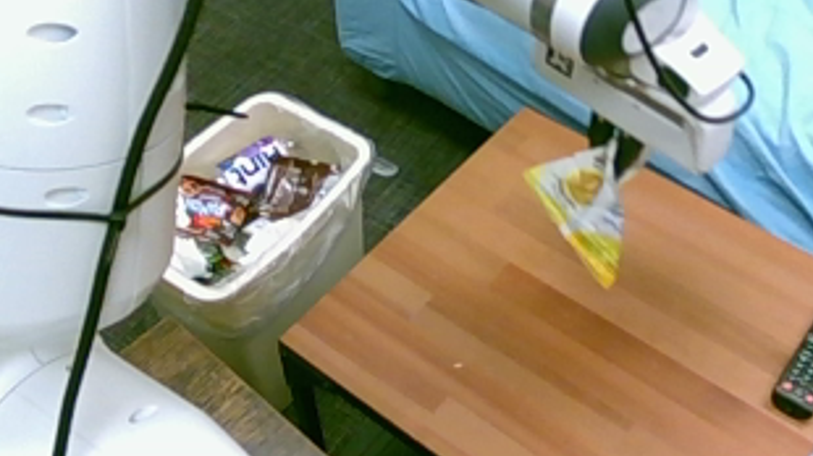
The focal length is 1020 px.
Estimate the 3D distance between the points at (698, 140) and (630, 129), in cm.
8.7
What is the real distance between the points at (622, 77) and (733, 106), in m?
0.093
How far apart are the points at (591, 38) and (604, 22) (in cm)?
1.5
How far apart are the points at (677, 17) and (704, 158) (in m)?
0.144
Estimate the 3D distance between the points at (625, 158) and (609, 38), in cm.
24.5
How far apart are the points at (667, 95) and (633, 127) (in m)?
0.070
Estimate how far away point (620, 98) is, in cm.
89.7
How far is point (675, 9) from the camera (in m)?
0.748
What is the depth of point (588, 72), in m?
0.912
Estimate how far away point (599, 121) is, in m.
0.945
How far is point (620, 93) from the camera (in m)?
0.894
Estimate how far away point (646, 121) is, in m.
0.886
